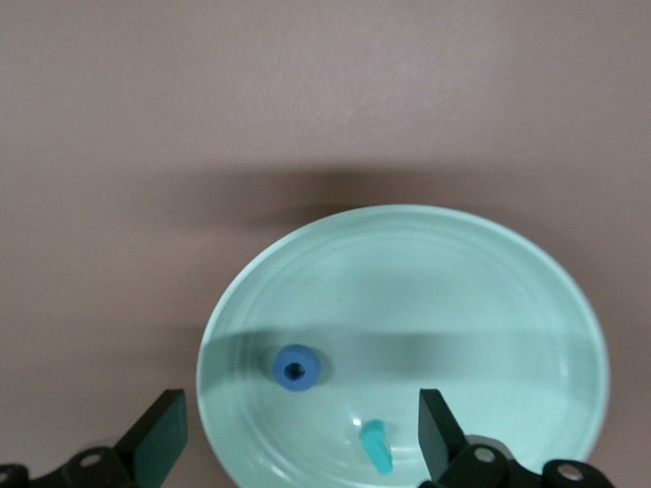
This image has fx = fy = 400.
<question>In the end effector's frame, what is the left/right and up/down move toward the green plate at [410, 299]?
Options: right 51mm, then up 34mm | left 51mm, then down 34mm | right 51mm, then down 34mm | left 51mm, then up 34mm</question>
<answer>right 51mm, then up 34mm</answer>
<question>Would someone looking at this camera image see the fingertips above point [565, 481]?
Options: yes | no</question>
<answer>yes</answer>
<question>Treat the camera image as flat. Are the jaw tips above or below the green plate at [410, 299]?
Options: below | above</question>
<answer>below</answer>
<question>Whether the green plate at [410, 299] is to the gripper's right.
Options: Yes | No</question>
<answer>Yes</answer>
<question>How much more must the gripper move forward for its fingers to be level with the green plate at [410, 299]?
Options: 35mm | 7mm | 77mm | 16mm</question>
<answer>35mm</answer>
